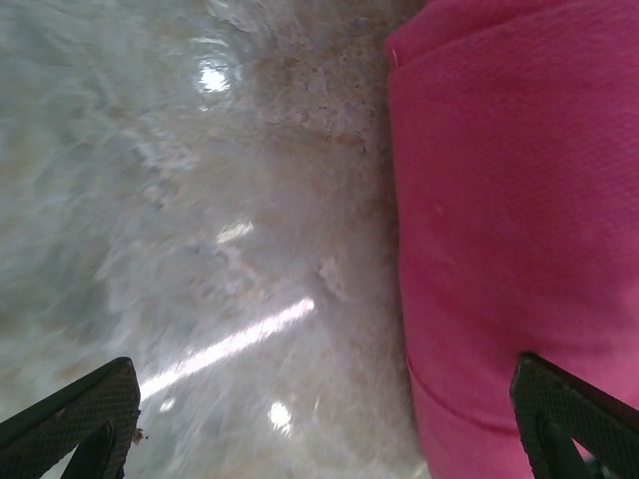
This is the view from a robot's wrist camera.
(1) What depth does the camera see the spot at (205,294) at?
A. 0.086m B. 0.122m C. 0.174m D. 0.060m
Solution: B. 0.122m
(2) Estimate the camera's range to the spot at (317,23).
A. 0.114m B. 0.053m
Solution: A. 0.114m
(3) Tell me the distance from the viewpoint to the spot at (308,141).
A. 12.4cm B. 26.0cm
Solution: A. 12.4cm
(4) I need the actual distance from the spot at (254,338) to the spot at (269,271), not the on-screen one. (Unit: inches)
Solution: 1.0in
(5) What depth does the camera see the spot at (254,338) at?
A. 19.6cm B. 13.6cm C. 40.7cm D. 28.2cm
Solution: B. 13.6cm
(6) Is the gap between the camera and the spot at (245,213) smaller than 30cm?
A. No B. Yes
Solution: B. Yes
